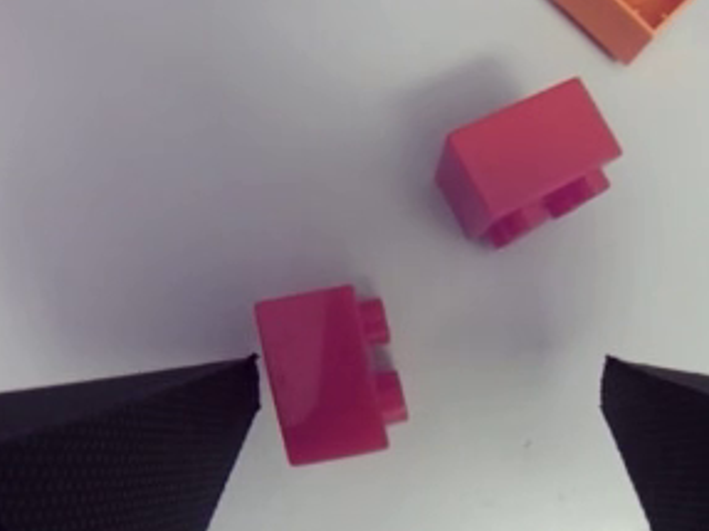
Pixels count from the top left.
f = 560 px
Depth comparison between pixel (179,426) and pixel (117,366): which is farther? pixel (117,366)
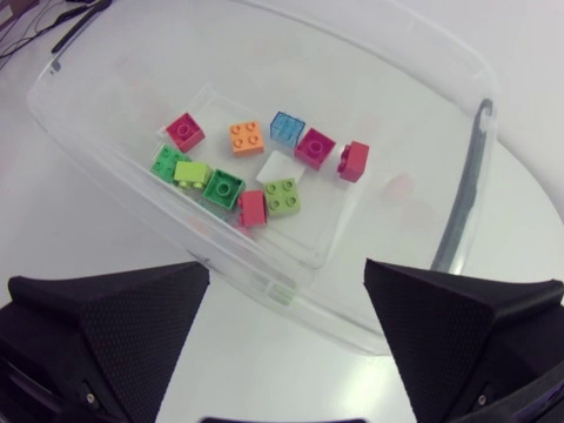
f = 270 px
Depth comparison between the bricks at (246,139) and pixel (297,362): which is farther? the bricks at (246,139)
